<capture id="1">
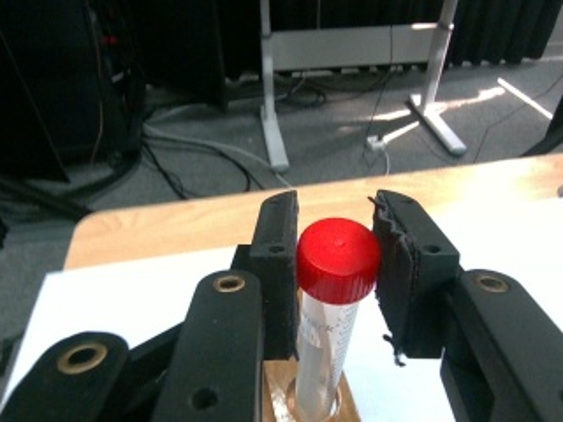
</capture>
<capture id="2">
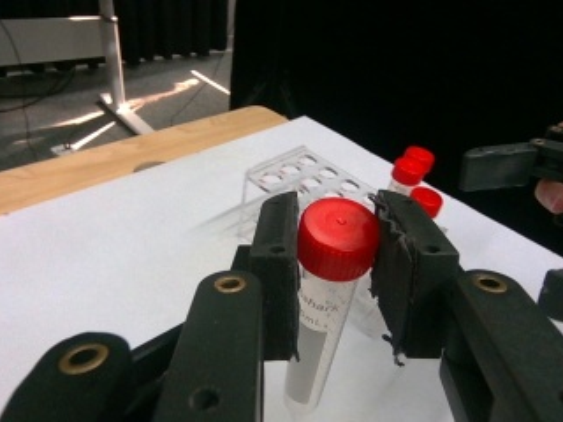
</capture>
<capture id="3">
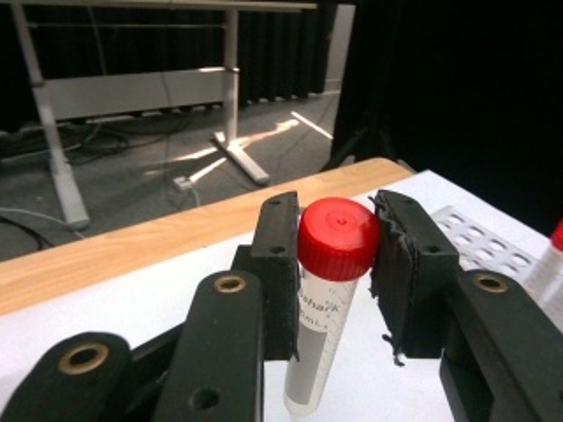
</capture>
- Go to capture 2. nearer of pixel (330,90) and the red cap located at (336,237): red cap located at (336,237)
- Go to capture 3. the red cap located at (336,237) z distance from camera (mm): 85
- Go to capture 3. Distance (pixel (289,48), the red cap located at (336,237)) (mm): 2453
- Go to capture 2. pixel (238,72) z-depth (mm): 1485
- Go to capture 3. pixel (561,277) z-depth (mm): 289
